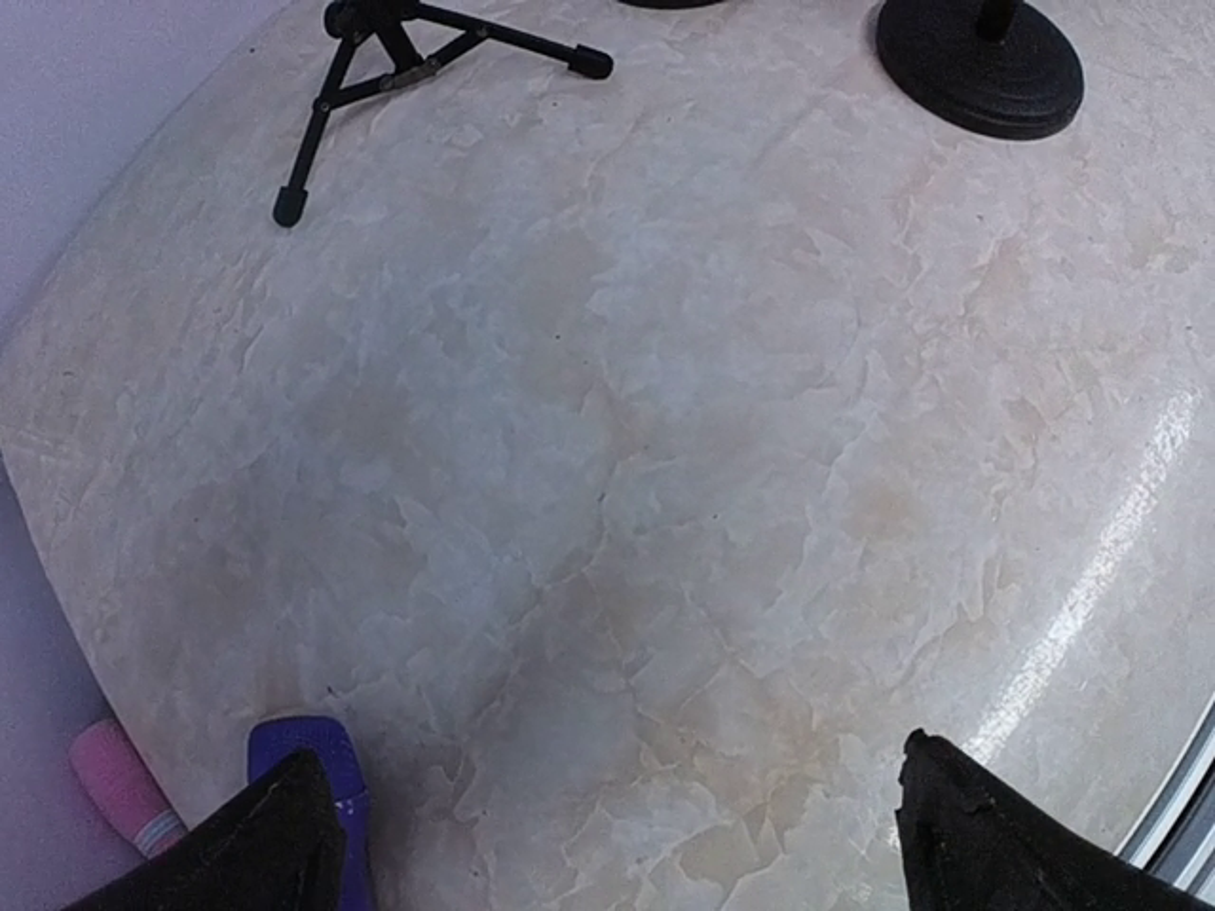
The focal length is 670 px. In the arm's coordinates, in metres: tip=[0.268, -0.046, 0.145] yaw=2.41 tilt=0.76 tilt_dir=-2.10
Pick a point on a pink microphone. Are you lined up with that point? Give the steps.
Pink microphone: at (107, 763)
Where the gripper would land if it went straight down: (692, 706)
Gap right in the image ≈ -0.290 m
Gap up in the image ≈ -0.052 m
Image right, in the arm's axes = (cos(yaw), sin(yaw)) = (cos(2.41), sin(2.41)) = (-0.744, 0.668)
Image up, in the arm's axes = (-sin(yaw), cos(yaw)) = (-0.668, -0.744)
Move = gap right × image right + gap up × image up = -0.290 × (-0.744, 0.668) + (-0.052) × (-0.668, -0.744) = (0.250, -0.155) m
New position = tip + move = (0.268, -0.046) + (0.250, -0.155) = (0.518, -0.201) m
Distance to move = √(0.250² + (-0.155)²) = 0.294 m
Lined up (within 0.02 m)? 0.294 ≥ 0.02, so no
